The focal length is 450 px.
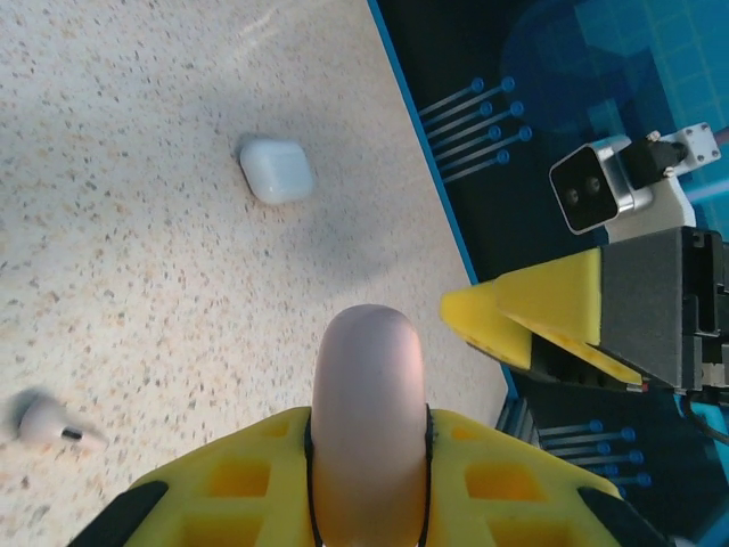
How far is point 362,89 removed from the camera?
1.665 feet

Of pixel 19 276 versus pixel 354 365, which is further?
pixel 19 276

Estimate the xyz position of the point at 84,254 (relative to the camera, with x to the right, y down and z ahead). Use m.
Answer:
(-0.122, -0.008, 0.193)

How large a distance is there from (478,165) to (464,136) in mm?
50

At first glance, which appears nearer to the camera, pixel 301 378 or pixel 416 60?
pixel 301 378

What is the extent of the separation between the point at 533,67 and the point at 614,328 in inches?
21.91

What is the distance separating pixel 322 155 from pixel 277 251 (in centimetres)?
12.7

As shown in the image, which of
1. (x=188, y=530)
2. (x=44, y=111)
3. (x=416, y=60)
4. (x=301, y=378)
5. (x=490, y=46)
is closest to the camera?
(x=188, y=530)

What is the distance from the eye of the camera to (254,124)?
32.1 cm

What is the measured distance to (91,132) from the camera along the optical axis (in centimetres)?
21.2

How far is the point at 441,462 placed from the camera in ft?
0.22

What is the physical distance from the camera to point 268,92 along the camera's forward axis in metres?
0.35

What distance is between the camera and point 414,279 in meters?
0.48

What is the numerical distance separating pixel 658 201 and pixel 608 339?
0.11 meters

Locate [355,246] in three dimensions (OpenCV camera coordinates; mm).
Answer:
(-7, -23, 393)

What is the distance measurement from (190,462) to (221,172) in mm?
239

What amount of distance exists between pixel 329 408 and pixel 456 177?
2.126 feet

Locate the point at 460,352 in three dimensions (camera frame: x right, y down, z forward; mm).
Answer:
(115, 95, 529)

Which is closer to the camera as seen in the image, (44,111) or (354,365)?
(354,365)

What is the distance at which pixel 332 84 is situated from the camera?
446mm

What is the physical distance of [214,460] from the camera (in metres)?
0.07

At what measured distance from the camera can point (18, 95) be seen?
0.19 m

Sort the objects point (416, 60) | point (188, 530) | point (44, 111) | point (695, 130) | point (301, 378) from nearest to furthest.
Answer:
point (188, 530), point (44, 111), point (695, 130), point (301, 378), point (416, 60)
